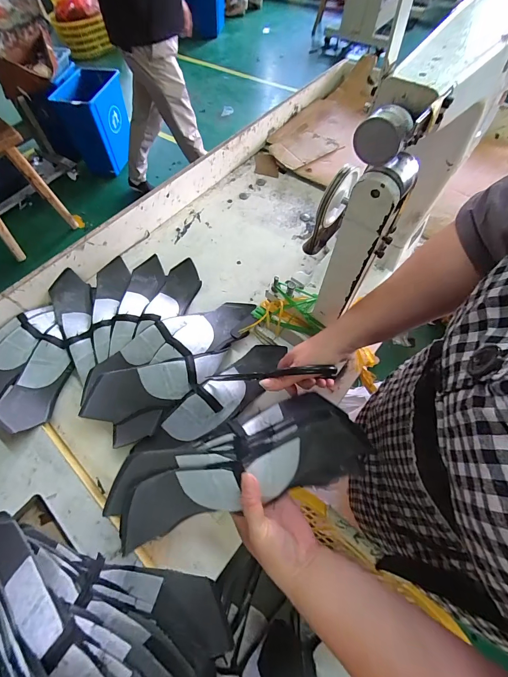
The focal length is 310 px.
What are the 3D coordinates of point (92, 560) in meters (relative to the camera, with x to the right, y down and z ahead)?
(-0.202, 0.268, 0.397)

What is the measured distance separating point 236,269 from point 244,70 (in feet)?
6.521

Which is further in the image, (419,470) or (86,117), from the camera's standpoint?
(86,117)

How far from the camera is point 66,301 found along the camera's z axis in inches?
22.50

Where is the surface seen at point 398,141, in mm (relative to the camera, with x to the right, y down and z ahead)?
(112, -158, 241)

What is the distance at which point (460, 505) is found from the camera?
0.780 ft

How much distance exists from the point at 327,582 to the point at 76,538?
0.309 meters

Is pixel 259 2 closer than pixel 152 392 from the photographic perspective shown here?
No

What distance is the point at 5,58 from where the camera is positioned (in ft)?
3.462

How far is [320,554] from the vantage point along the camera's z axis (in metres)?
0.354

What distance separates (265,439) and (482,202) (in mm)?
352

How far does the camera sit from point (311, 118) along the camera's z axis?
0.771 metres

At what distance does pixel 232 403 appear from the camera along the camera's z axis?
494mm

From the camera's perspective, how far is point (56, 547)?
399 mm

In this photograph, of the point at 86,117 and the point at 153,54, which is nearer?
the point at 153,54

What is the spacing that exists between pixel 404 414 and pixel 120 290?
521 millimetres

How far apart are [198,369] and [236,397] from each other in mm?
74

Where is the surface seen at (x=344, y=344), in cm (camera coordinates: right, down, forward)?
(11.0, 0.4, 40.9)

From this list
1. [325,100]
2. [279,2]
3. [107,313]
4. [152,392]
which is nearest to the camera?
[152,392]

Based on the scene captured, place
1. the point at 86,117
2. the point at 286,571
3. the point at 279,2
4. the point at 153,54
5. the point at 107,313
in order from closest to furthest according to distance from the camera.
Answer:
1. the point at 286,571
2. the point at 107,313
3. the point at 153,54
4. the point at 86,117
5. the point at 279,2

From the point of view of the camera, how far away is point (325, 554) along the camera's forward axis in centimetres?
35.4

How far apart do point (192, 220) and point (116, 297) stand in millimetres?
252

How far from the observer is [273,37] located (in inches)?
72.83
